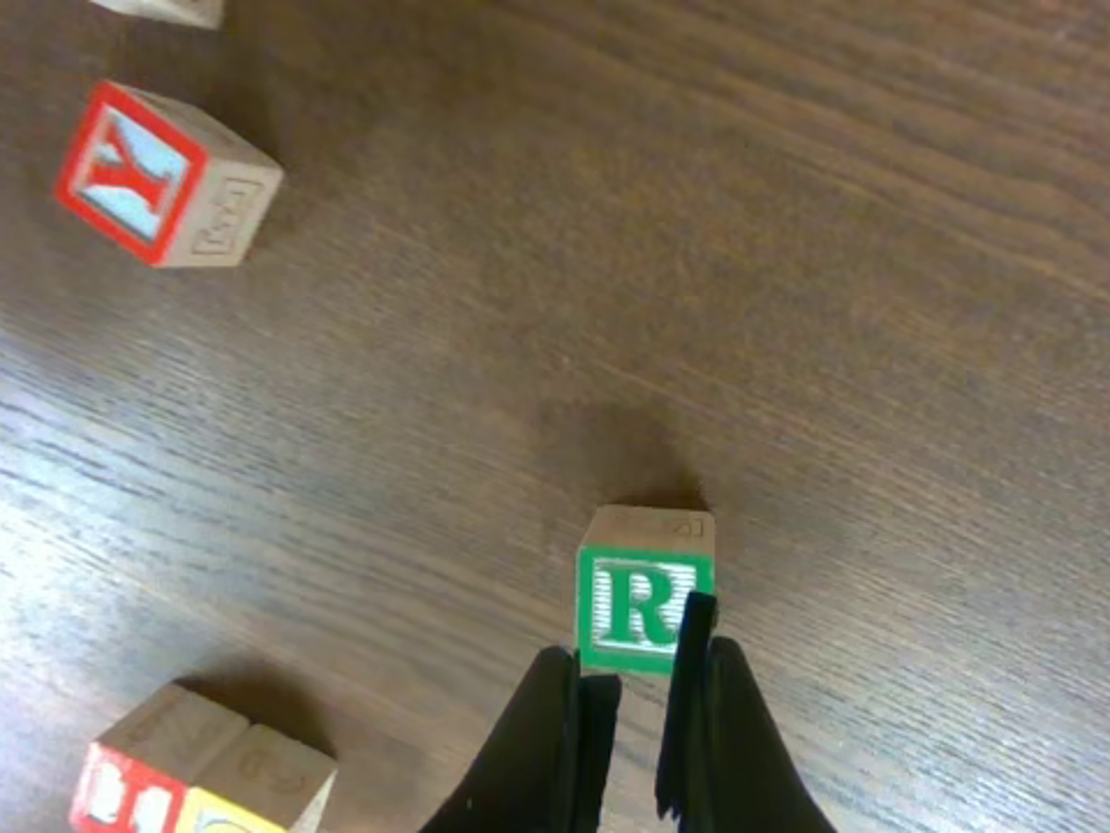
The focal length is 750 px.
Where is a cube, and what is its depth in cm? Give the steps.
Position in the image: (163, 743)
Opposite edges: (105, 734), (185, 793)
Size in the image = √((185 - 105)² + (793 - 734)²) = 99 px
True size ≈ 2.8 cm
Distance from the camera = focal length × true size / size in the image = 750 × 2.8 / 99 = 21.2 cm
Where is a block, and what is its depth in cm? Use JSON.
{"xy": [167, 181], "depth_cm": 16.5}
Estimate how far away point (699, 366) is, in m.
0.18
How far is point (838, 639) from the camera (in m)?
0.19
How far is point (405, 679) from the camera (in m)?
0.22
